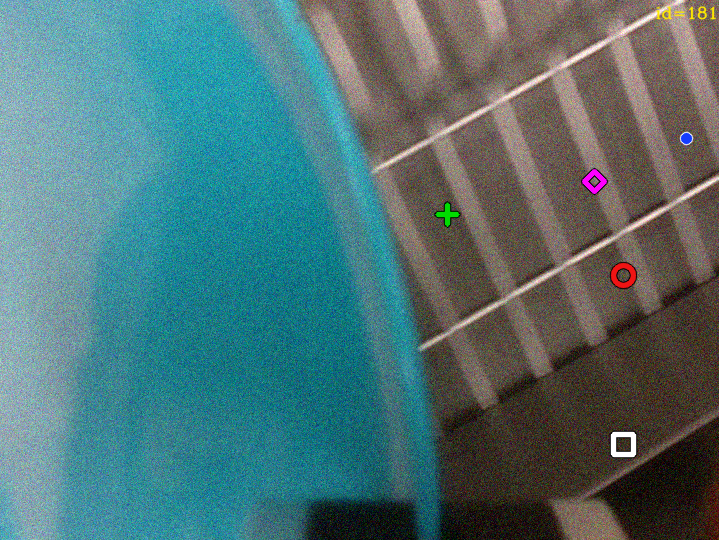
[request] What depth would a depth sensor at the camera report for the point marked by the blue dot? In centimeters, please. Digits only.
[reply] 34.1
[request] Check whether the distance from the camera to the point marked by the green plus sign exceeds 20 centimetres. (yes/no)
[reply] Yes
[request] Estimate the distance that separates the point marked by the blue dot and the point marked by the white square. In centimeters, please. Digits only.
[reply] 17.1
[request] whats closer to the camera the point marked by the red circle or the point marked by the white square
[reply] point marked by the white square
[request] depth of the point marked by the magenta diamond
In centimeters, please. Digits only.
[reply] 33.7
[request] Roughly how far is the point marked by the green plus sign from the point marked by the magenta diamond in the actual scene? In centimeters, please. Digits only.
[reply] 7.5
